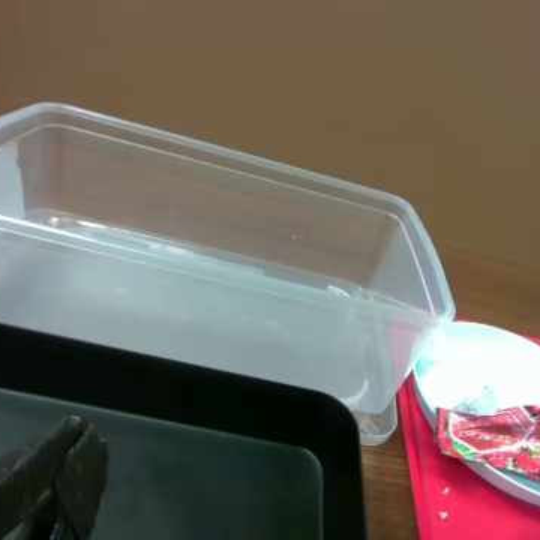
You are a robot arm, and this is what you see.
Q1. What direction should the gripper shift laterally to get farther from the red wrapper?
A1. left

Q2. gripper close to the red serving tray at [465, 510]: should it move right or left to line up?
A2. right

Q3. Does a forward move of 94 mm leave the gripper's fingertips short of the red wrapper? Write 1 for yes and 0 for no.
A3. 1

